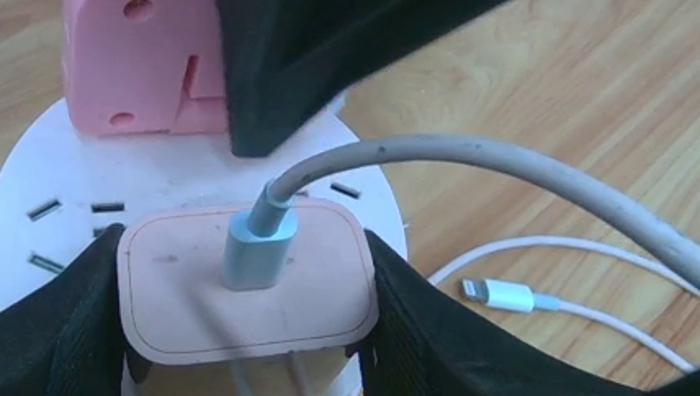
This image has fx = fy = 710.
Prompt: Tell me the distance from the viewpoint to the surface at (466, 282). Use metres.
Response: 0.217 m

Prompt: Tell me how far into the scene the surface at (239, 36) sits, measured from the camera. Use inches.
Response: 5.0 in

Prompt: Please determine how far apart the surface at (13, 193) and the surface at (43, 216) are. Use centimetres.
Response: 0.9 cm

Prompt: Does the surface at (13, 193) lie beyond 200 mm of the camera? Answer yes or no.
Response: No

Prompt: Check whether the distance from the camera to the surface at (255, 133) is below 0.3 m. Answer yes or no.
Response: Yes

